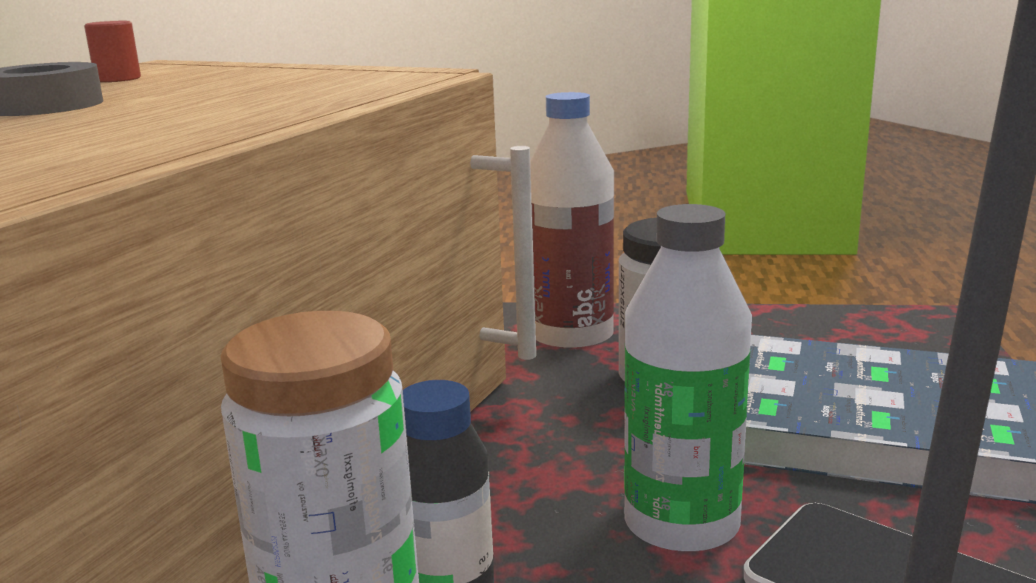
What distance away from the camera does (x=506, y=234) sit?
309.8 centimetres

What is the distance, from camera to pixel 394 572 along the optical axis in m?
0.33

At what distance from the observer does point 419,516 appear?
15.73 inches

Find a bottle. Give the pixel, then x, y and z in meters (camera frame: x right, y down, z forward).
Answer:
[572, 228], at (0.037, -0.043, 0.648)

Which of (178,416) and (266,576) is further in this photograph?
(178,416)

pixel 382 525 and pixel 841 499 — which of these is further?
pixel 841 499

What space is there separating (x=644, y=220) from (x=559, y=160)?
7.5 cm

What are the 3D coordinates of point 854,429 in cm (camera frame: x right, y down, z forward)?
(17.9, 7.4, 50.9)

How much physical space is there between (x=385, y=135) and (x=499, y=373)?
20.7 cm

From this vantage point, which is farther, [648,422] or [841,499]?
[841,499]

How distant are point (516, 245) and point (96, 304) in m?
0.27

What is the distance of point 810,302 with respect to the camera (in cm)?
245.7

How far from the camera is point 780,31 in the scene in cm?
259.1

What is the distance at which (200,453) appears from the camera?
37.5 centimetres

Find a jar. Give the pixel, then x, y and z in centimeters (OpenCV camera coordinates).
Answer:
[319, 450], at (-6.2, 5.0, 29.8)

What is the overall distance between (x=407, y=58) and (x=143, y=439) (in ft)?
11.34

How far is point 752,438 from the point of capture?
51.9 centimetres

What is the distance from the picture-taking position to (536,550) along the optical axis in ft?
1.50

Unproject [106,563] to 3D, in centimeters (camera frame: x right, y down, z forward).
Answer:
(-14.6, 9.7, 33.9)
